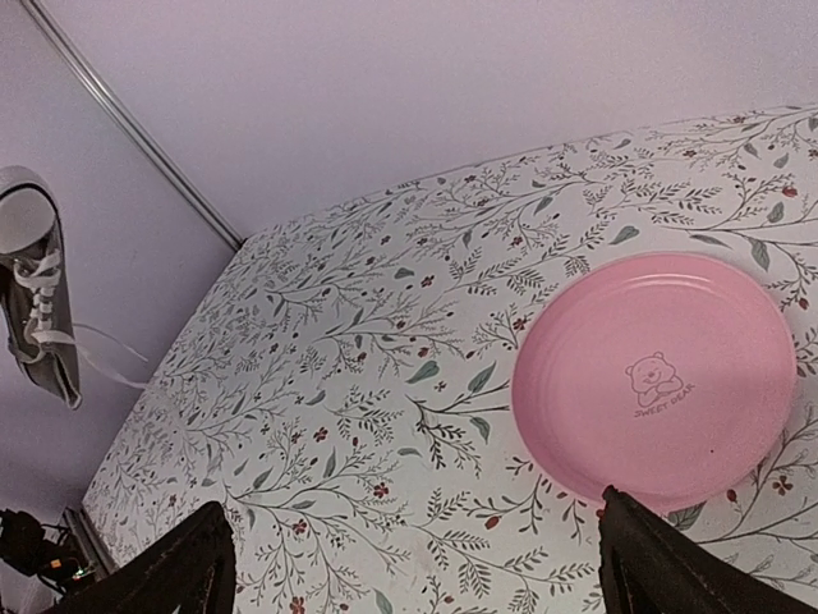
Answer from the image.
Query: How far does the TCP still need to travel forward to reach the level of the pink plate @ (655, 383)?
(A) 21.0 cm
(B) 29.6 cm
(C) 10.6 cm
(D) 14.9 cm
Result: (D)
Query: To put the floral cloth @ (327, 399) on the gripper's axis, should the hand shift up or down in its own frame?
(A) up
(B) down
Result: (B)
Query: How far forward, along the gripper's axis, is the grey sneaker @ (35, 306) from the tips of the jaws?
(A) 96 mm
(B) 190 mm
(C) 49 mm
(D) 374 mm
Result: (B)
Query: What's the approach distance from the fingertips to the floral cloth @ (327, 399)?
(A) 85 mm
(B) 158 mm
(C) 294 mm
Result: (C)
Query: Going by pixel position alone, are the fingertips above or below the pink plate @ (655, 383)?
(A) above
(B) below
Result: (B)
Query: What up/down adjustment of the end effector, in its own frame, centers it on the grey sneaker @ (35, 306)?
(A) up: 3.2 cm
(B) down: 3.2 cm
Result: (B)
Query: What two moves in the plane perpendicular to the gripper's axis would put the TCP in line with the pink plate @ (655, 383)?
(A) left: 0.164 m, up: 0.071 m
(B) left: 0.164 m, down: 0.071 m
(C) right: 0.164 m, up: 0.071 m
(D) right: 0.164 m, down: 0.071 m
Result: (D)
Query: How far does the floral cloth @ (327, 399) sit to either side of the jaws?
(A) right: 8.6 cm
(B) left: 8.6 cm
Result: (B)
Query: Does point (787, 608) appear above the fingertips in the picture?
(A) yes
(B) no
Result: (B)
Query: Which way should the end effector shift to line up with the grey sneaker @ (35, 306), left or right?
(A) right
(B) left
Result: (B)
